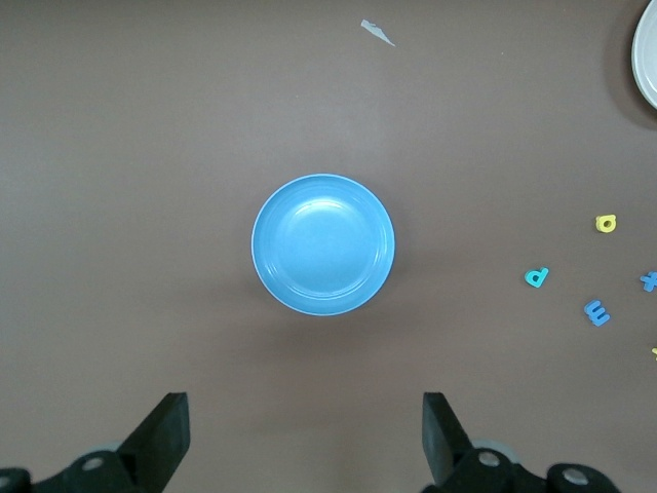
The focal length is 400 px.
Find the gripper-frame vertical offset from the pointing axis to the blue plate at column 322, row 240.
Go 0.041 m up.
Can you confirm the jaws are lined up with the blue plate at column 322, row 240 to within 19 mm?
no
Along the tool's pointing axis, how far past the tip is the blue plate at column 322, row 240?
That'd be 0.406 m.
